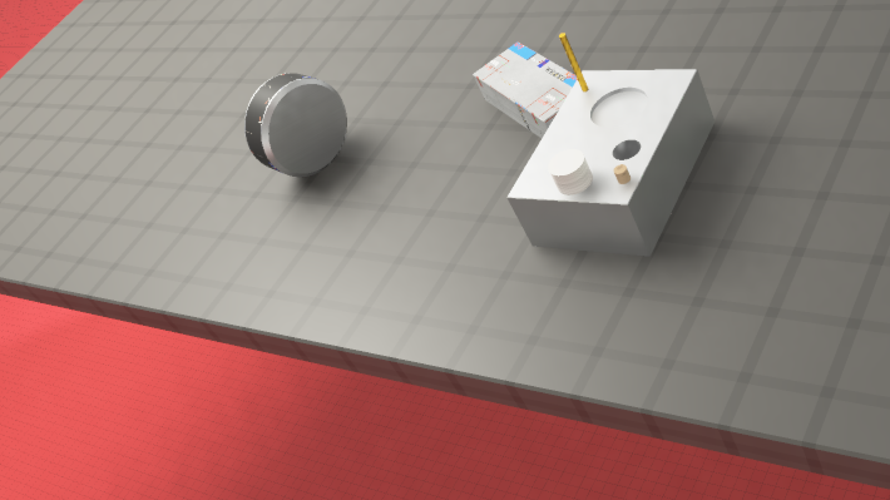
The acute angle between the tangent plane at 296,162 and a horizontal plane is 90°.
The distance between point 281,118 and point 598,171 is 30.8 cm.
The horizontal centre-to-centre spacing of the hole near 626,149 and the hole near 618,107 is 4.9 cm.
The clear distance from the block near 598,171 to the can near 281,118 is 23.2 cm.
